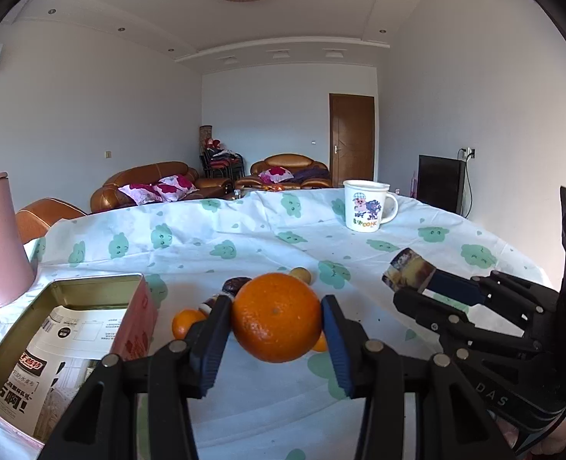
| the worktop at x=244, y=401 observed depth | 5.2 inches |
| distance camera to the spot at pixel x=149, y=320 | 7.5 inches |
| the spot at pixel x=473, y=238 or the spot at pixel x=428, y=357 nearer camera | the spot at pixel x=428, y=357 |
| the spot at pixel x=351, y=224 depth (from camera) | 19.0 inches |
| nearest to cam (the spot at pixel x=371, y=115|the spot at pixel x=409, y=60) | the spot at pixel x=409, y=60 |
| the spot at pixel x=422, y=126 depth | 87.0 inches |
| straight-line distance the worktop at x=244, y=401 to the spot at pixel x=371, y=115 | 187.9 inches |
